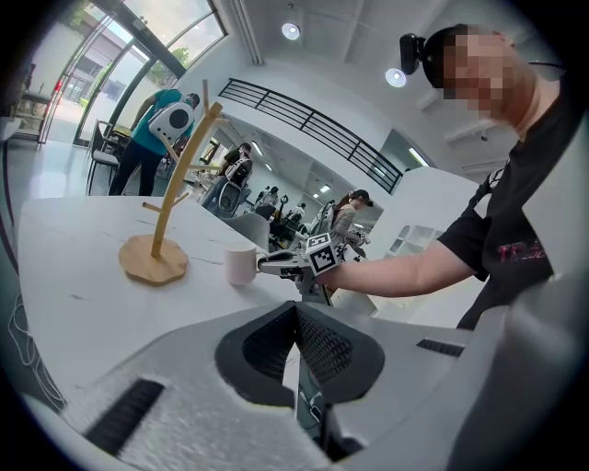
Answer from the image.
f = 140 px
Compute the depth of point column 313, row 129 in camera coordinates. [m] about 3.02 metres
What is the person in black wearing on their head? A dark cap with a device attached
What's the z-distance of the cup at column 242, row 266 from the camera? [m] about 0.32 metres
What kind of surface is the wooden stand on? A white tabletop
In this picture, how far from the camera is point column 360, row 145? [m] about 3.06 metres
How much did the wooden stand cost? I can't tell its price from the photo.
